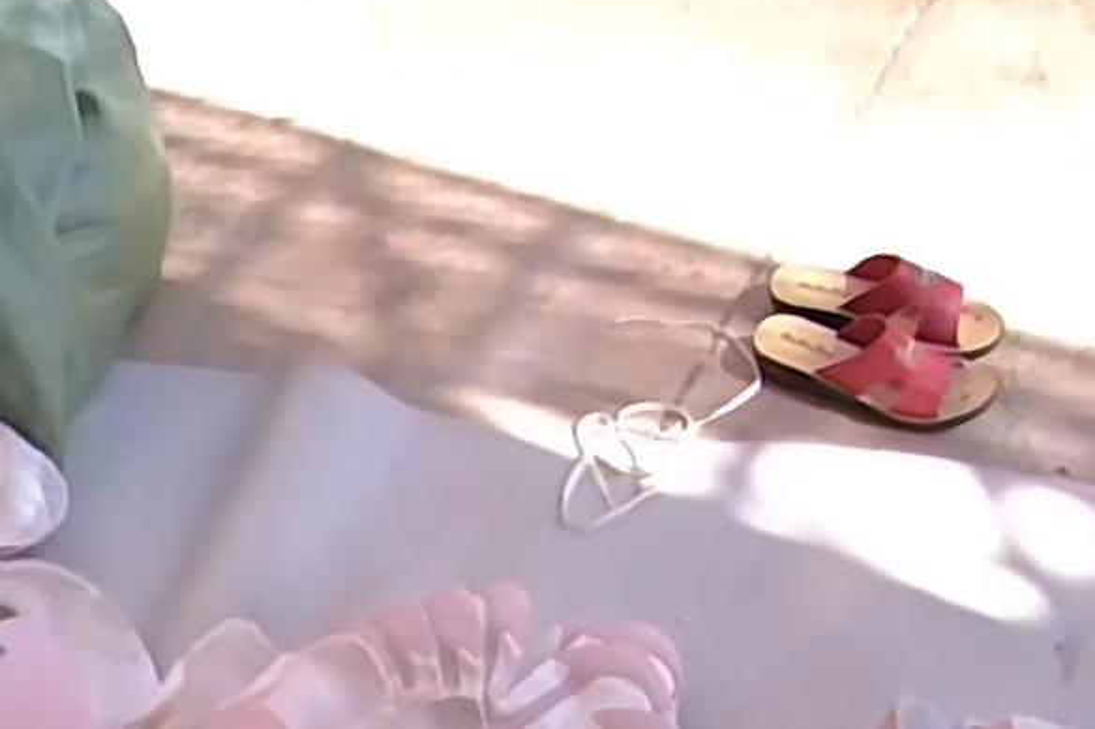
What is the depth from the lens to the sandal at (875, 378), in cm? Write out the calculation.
Edge pixels: (761, 321), (987, 406)
Actual span parallel to the image plane ≈ 22.9 cm
Apparent span = √((987 − 761)² + (406 − 321)²) = 241 px
Focal length ≈ 1210 px
Depth = focal length × actual span / apparent span = 1210 × 22.9 / 241 = 115.0 cm
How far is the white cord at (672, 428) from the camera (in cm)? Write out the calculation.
Edge pixels: (742, 337), (559, 521)
Actual span parallel to the image plane ≈ 24.9 cm
Apparent span = √((742 − 559)² + (521 − 337)²) = 260 px
Depth = focal length × actual span / apparent span = 1210 × 24.9 / 260 = 115.9 cm
